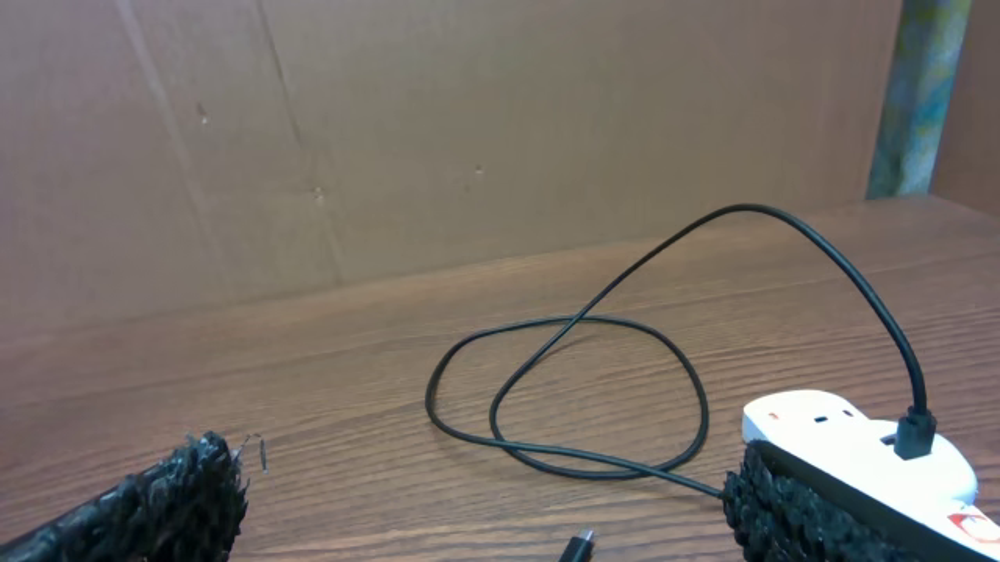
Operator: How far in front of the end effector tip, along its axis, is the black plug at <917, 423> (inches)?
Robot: The black plug at <917, 423> is 1.8 in ahead.
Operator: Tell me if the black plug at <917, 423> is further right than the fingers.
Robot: Yes
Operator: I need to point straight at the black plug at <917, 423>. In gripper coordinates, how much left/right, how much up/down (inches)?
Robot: You'd move 4.9 in right and 1.2 in down.
